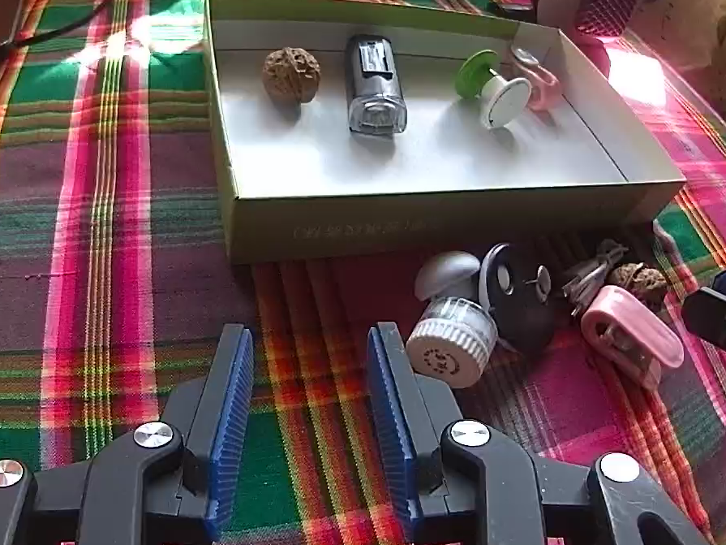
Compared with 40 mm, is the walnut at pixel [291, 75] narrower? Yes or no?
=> Yes.
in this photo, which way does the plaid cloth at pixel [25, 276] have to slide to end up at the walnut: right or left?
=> Right.
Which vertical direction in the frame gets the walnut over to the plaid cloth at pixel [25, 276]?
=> Down.
